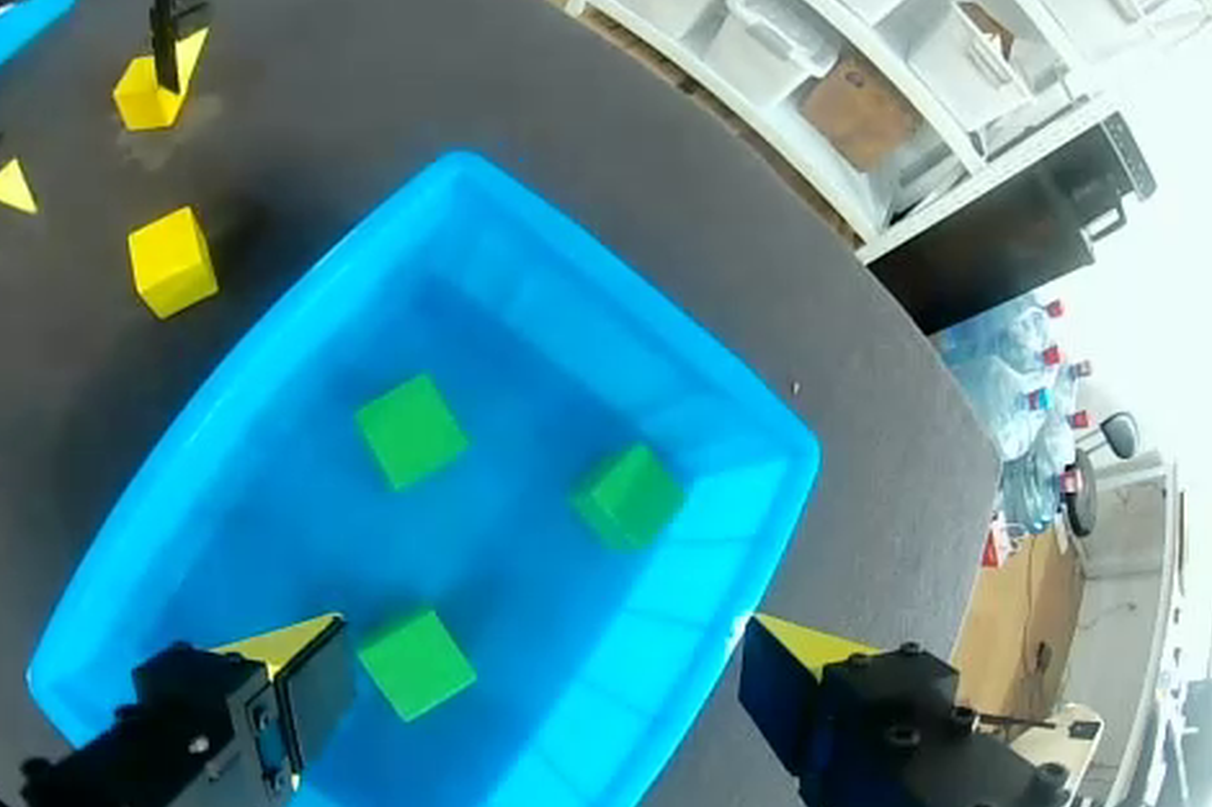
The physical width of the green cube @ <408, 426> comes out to 0.029 metres.
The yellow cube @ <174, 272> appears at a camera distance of 0.162 metres.
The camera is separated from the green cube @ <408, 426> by 0.173 metres.
